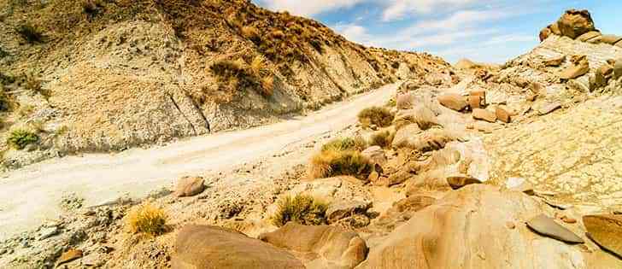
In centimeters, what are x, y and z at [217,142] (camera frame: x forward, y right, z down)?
(1460, -434, 36)

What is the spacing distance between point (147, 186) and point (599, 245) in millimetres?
10442

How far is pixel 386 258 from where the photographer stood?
15.6 feet

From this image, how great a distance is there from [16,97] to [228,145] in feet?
30.0

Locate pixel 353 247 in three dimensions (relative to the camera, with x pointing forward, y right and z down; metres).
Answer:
(5.10, 0.69, 1.83)

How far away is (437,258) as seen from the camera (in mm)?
4719

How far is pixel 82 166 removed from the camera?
36.2 feet

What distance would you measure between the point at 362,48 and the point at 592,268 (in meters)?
46.8

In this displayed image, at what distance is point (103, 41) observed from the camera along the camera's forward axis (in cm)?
1767

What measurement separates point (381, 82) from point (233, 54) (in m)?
21.3

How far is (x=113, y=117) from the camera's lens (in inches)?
543

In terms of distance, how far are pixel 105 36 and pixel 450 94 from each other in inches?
744

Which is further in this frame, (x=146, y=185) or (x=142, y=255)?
(x=146, y=185)

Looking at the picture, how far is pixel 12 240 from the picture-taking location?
6863 millimetres

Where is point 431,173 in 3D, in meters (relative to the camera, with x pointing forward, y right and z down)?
(8.28, 3.18, 1.03)

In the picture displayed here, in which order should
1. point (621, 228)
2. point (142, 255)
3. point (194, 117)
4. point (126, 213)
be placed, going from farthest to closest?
point (194, 117) > point (126, 213) > point (142, 255) > point (621, 228)

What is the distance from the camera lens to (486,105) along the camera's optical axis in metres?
13.5

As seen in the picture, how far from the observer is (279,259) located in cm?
498

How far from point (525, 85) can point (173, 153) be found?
14.6m

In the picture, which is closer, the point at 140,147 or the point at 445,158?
the point at 445,158

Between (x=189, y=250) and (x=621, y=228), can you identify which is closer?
(x=621, y=228)

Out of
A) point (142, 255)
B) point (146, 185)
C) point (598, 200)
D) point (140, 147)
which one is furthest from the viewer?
point (140, 147)

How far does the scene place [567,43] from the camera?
12.9 m
